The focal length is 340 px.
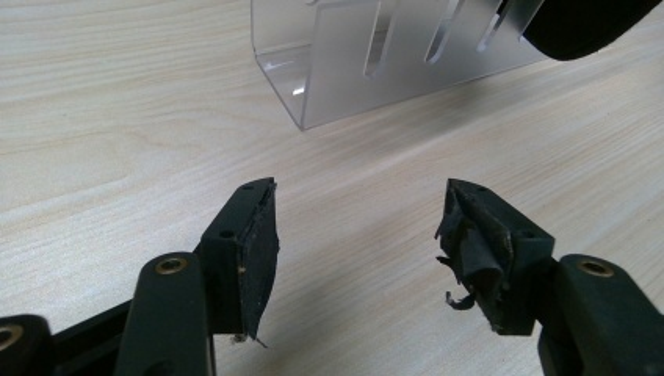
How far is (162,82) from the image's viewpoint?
0.188m

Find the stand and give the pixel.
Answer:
[368,63]

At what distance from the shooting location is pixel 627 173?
21.4 centimetres

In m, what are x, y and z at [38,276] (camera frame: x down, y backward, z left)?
(0.033, -0.126, 0.110)

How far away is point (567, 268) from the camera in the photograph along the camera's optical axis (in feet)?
0.214

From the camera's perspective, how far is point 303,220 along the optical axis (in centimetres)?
15.7

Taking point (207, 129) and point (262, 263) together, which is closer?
point (262, 263)

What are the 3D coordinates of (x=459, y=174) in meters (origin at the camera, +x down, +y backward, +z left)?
(-0.008, -0.189, -0.071)

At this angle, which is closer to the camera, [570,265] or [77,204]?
[570,265]

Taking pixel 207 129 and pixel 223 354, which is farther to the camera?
pixel 207 129

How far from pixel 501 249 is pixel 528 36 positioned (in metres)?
0.188

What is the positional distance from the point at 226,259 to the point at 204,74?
158 mm

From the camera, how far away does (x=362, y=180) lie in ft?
0.575

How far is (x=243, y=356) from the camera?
123mm

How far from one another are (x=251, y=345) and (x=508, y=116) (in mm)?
205

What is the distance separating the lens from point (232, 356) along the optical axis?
0.403 ft

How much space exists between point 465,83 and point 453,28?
6.7 cm

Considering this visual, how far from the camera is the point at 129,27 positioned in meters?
0.208
